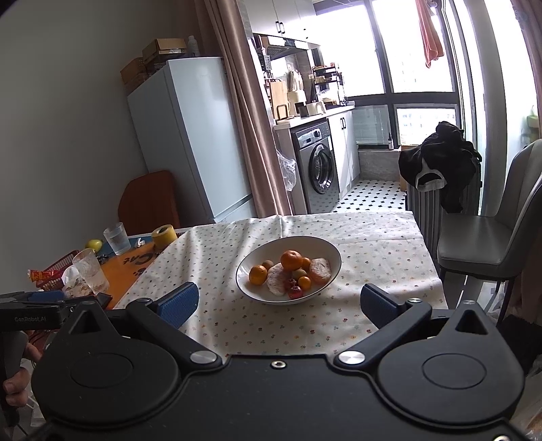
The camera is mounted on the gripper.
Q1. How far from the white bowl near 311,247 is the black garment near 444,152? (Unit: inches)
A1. ~38.1 inches

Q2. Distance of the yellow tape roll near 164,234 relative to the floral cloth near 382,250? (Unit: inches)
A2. ~25.2 inches

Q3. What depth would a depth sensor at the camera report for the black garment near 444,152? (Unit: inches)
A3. ~39.8 inches

